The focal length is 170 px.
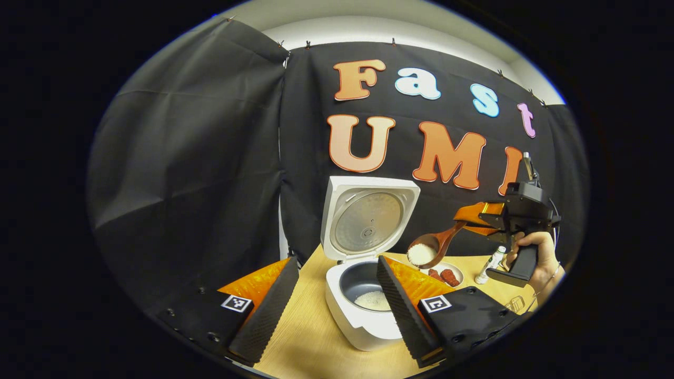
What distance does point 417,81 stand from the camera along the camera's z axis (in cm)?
59.4

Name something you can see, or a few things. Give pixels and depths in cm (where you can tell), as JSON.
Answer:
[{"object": "wooden spoon", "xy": [434, 245], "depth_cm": 27.7}, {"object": "little rice", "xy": [373, 300], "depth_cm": 36.4}, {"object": "white rice cooker", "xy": [363, 321]}]

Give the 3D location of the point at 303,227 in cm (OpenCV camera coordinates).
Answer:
(-20.2, 23.6, 95.8)

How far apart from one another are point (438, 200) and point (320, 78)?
94.9cm

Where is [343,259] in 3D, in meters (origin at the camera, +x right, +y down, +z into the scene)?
(0.015, 0.199, 0.410)

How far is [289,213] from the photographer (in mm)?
930

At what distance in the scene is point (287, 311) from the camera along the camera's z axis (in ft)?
1.109

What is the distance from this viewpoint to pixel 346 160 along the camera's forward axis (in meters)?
0.796

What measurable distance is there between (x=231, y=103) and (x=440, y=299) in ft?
2.703

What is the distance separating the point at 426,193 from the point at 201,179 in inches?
36.94

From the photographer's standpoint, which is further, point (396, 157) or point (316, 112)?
point (316, 112)

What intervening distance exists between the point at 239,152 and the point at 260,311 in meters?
0.716

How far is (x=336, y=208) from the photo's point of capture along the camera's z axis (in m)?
0.328

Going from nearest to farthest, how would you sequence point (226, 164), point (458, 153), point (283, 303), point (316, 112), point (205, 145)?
point (283, 303)
point (205, 145)
point (226, 164)
point (458, 153)
point (316, 112)

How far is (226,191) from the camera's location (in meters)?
0.575

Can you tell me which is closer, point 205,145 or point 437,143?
point 205,145

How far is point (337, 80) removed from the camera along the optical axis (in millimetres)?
707

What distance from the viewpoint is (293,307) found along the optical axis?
14.13 inches
